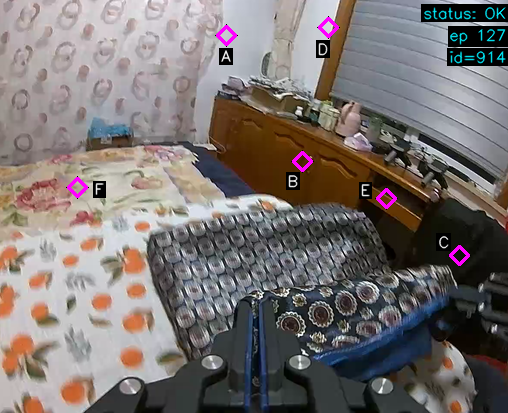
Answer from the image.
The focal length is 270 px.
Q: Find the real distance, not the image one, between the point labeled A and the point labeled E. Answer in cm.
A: 180 centimetres
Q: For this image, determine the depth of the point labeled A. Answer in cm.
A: 189 centimetres
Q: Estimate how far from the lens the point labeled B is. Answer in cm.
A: 154 centimetres
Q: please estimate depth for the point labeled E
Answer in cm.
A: 115 centimetres
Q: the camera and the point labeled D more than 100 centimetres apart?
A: Yes
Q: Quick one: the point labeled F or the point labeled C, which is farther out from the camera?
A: The point labeled F
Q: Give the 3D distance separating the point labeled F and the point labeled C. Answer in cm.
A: 133 centimetres
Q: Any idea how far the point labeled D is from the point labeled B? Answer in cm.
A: 115 centimetres
